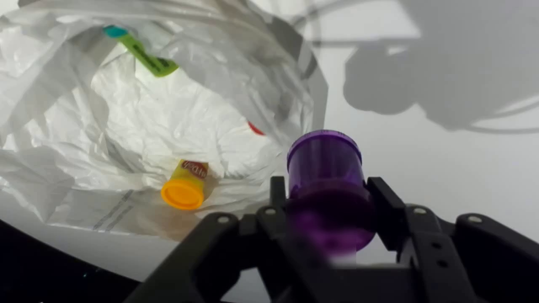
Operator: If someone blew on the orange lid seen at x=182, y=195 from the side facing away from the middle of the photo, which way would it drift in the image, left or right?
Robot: Right.
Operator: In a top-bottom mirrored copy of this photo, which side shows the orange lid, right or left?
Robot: Left.
